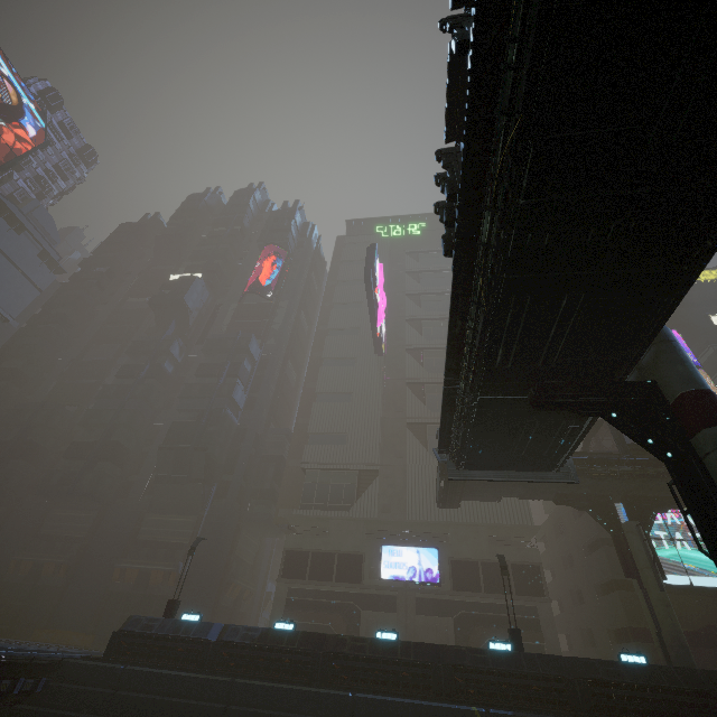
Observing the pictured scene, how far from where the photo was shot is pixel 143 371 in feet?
161

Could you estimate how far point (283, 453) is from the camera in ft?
156

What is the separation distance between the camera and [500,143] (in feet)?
21.9

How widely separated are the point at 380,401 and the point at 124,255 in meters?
64.9

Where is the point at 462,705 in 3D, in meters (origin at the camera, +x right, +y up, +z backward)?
(4.73, -15.82, -16.36)

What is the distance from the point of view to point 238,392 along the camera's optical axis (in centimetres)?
4559

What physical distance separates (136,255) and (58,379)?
108 ft

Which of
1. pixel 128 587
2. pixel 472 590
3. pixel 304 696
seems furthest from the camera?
pixel 128 587

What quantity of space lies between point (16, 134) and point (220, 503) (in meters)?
63.9

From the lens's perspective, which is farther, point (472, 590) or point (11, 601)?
point (11, 601)

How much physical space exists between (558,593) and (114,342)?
70.6 metres

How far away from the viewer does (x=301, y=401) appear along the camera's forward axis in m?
50.7

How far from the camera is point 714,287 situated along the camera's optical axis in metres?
45.8

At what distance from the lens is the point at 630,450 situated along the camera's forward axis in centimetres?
2308

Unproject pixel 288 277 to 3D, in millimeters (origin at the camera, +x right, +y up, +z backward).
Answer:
(-12866, 14925, -65875)

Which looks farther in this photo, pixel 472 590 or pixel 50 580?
pixel 50 580

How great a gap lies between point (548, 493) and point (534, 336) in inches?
801

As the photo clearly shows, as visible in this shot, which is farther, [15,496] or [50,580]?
[15,496]

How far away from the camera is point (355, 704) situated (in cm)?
1652

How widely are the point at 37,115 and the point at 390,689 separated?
284 feet

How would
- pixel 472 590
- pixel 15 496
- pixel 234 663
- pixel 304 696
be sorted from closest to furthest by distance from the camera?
pixel 304 696 → pixel 234 663 → pixel 472 590 → pixel 15 496

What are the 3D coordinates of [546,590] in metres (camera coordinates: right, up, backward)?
(16.01, -19.84, -30.59)

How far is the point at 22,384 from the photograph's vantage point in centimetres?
5475
